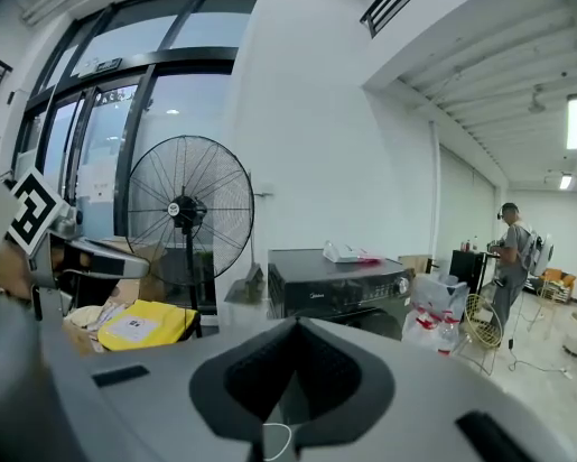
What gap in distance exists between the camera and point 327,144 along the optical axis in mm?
1284

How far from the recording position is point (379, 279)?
0.572m

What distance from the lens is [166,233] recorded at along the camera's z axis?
2.738ft

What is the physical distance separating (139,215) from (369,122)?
6.350 ft

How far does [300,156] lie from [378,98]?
116.4cm

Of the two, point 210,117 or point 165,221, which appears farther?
point 210,117

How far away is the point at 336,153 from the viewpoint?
1.309 metres

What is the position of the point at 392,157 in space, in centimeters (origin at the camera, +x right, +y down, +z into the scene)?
(104.0, -74.7, 145.5)

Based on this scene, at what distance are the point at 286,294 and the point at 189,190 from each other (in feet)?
2.439

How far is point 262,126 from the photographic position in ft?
3.796

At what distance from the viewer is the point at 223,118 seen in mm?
1098

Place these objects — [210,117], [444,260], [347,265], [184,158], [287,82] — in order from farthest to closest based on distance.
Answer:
[444,260], [210,117], [287,82], [184,158], [347,265]

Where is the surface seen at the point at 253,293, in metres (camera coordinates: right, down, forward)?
(-0.231, 0.410, 1.068)

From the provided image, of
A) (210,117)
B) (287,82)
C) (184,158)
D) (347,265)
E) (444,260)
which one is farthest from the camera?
(444,260)

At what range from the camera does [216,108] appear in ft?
4.475

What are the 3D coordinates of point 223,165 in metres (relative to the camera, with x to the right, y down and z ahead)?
(-0.355, -0.357, 0.863)

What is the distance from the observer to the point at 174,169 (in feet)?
2.602

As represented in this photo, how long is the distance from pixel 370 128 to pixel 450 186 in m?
1.888

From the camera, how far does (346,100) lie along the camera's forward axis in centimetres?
128.7

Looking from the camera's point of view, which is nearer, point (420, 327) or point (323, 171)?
point (420, 327)

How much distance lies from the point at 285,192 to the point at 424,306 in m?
1.666

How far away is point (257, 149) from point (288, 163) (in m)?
0.252
